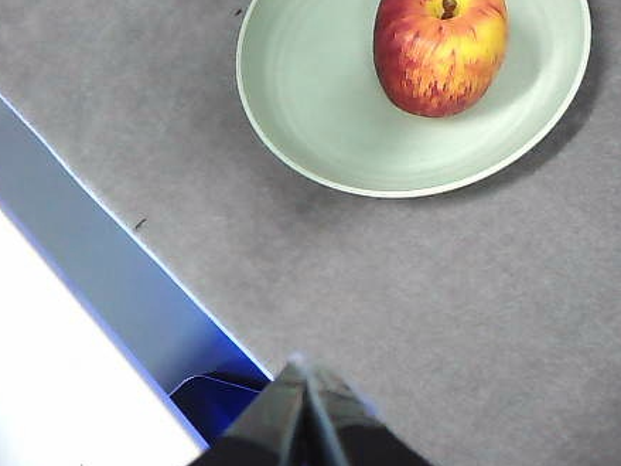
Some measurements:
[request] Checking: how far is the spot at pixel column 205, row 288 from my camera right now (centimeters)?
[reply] I'd estimate 36.7 centimeters.
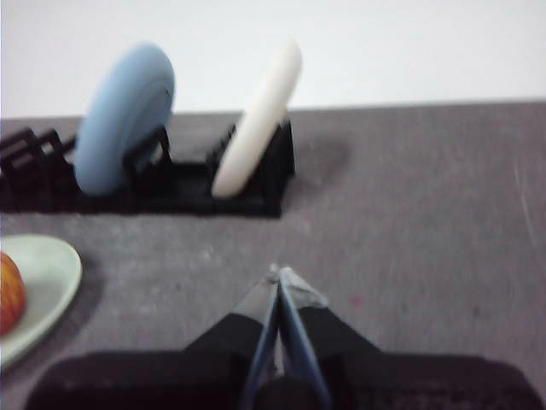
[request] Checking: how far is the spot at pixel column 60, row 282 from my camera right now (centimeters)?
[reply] I'd estimate 37.2 centimeters.
